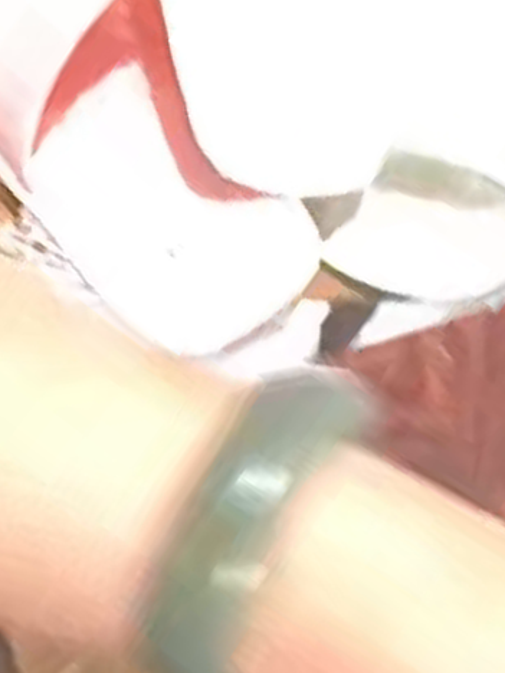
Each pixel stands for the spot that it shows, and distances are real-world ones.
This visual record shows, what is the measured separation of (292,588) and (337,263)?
0.908 ft

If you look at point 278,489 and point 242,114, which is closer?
point 278,489

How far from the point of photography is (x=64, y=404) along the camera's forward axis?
19.5cm

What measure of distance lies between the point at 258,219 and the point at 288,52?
0.078m

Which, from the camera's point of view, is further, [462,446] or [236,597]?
[462,446]

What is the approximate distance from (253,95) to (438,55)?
0.087m

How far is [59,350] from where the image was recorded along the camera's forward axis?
0.646ft

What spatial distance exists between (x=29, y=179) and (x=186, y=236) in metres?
0.077

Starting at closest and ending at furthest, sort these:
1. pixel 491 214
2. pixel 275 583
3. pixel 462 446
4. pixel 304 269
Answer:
pixel 275 583 < pixel 462 446 < pixel 304 269 < pixel 491 214

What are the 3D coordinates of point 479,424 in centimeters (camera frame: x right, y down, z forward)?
(7.1, 2.8, 37.0)

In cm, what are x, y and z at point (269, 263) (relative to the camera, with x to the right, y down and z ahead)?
(0.6, -2.6, 41.0)

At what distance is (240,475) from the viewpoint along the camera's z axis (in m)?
0.193

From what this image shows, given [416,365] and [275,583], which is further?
[416,365]

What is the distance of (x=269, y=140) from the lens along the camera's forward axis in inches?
16.92

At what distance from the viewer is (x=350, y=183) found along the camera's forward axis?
43.5cm

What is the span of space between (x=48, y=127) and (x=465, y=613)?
0.315 metres

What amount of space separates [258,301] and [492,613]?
0.744 feet

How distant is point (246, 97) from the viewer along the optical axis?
0.433m

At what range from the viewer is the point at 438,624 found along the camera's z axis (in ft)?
0.625

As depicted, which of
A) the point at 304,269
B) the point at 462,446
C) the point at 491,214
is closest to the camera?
the point at 462,446

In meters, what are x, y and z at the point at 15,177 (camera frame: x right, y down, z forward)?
(-0.095, -0.064, 0.455)

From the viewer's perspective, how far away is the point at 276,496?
19.2cm

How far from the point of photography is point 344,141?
1.453ft
